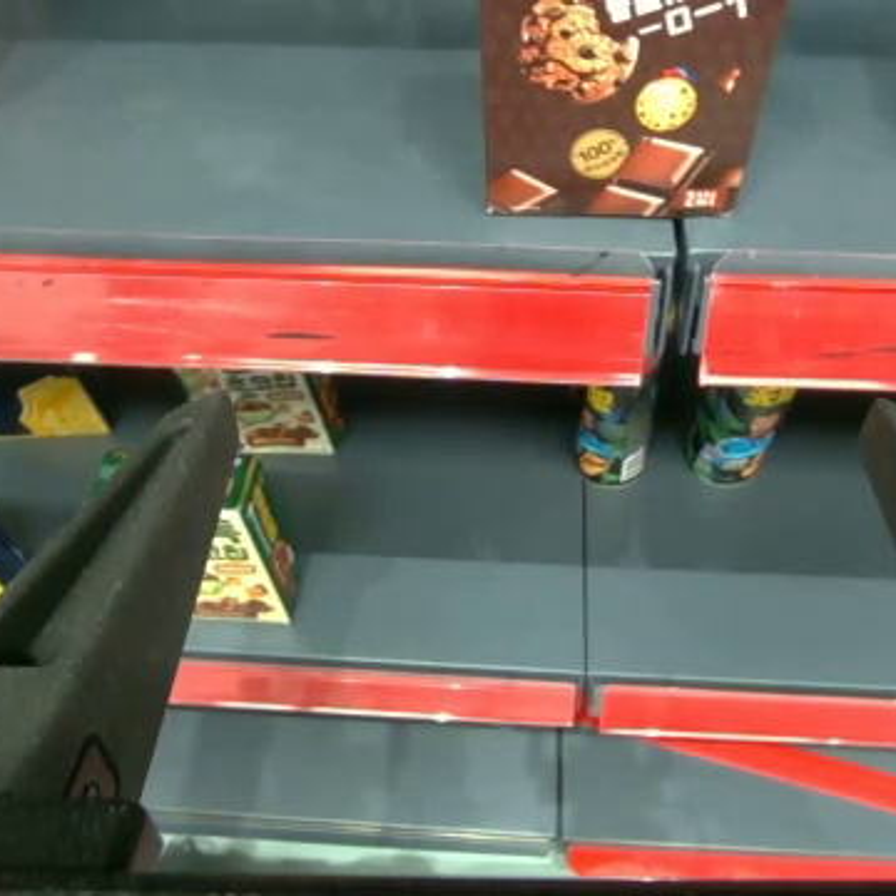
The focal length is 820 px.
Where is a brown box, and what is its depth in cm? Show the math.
Pixel: (625, 78)
Edge pixels: (486, 108), (760, 108)
Size in the image = 760 - 486 = 274 px
Real size ~ 9.4 cm
Distance = focal length * real size / size in the image = 820 * 9.4 / 274 = 28.1 cm
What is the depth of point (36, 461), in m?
0.707
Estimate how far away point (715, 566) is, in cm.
60.3
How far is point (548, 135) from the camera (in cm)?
28.6
